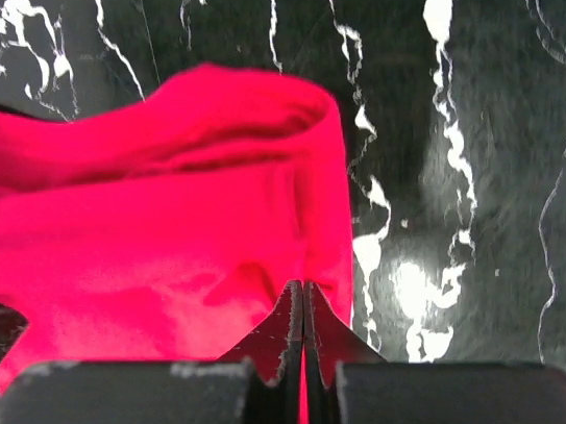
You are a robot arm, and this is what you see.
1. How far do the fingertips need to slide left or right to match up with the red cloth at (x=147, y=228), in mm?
73 to the left
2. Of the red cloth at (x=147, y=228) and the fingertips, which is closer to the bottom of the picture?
the fingertips
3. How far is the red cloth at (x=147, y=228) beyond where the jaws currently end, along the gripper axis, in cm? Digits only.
4.6
